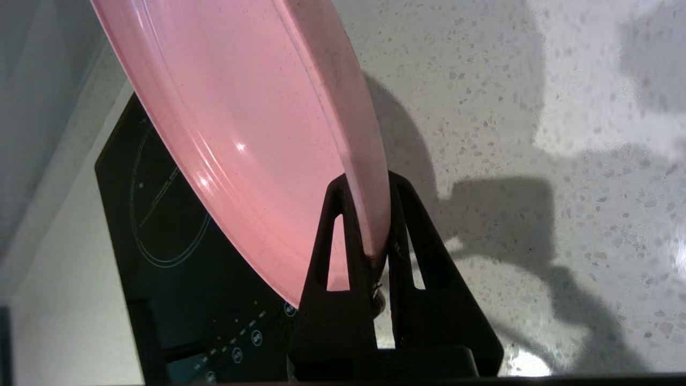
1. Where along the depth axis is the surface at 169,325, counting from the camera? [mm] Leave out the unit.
383
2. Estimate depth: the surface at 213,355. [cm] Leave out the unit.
32.4
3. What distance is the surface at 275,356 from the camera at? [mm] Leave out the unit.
276
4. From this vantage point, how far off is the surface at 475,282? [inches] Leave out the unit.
8.2
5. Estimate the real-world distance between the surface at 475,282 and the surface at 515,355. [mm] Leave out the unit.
43
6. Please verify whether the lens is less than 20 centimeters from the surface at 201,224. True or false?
False.
